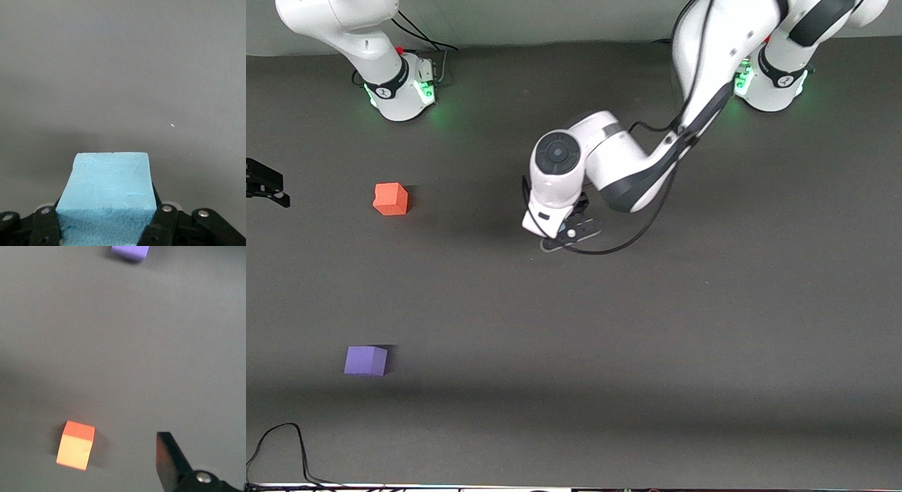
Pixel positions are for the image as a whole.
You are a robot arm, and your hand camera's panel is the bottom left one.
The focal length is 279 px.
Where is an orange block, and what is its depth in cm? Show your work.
Pixel: (77, 445)
Edge pixels: (69, 467), (81, 423)
Size in the image = sqrt((81 - 69)^2 + (467 - 423)^2) = 46 px
Physical size: about 8.9 cm
Depth = focal length * physical size / size in the image = 279 * 8.9 / 46 = 54.0 cm
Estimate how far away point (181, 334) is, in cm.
54.6
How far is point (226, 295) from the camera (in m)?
0.53
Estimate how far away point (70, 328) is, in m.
0.56
